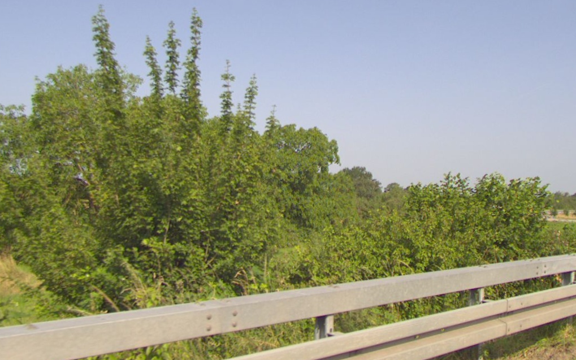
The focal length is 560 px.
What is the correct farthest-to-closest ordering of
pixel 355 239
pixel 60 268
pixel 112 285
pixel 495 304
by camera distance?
pixel 495 304 > pixel 355 239 > pixel 60 268 > pixel 112 285

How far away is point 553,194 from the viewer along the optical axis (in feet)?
40.2

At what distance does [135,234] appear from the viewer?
22.8 ft

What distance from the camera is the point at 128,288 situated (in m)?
6.55

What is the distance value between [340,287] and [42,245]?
439 centimetres

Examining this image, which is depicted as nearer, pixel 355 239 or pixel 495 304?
pixel 355 239

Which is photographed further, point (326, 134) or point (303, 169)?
point (326, 134)

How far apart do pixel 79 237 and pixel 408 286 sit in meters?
5.45

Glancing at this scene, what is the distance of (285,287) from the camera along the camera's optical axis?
8400mm

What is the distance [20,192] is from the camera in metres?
6.54

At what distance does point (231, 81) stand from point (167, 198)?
149 centimetres

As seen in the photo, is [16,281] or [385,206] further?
[385,206]

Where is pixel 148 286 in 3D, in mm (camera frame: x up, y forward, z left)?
(-1192, 6434, 1622)

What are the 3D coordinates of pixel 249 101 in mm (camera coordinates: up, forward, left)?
(1010, 7526, 517)

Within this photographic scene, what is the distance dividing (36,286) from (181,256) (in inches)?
69.5

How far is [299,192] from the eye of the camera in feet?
211

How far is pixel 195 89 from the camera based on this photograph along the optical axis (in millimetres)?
7089

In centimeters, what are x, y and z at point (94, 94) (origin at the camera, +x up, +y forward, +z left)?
(470, 3205, 1106)

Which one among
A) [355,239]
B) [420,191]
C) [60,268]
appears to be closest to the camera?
[60,268]

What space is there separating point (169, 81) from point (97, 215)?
2.73 metres

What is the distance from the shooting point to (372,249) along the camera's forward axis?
10.2 meters

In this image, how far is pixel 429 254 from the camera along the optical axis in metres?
10.1

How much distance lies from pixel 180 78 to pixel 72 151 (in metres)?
1.93
